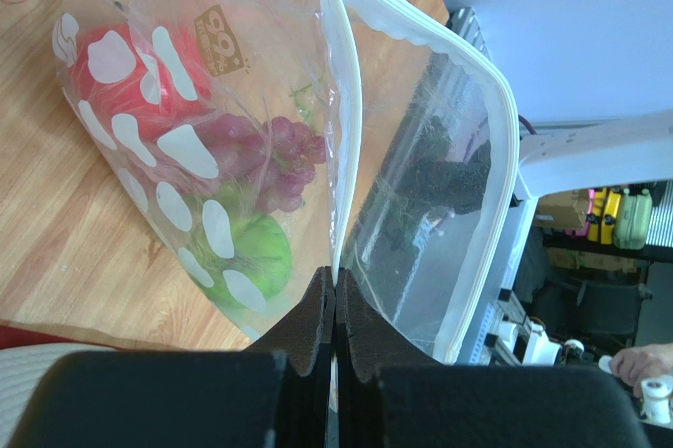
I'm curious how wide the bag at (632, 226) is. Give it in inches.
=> around 10.4 inches
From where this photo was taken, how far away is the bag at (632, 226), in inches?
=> around 141.0 inches
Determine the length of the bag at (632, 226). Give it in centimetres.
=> around 51.7 centimetres
